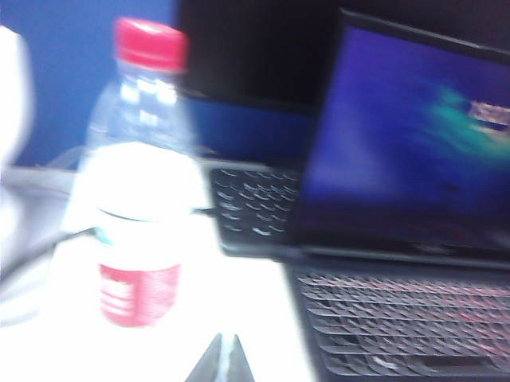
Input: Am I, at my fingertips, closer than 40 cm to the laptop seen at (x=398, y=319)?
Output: yep
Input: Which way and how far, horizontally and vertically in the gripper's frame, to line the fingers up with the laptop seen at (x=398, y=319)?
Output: right: 13.6 cm; down: 19.1 cm
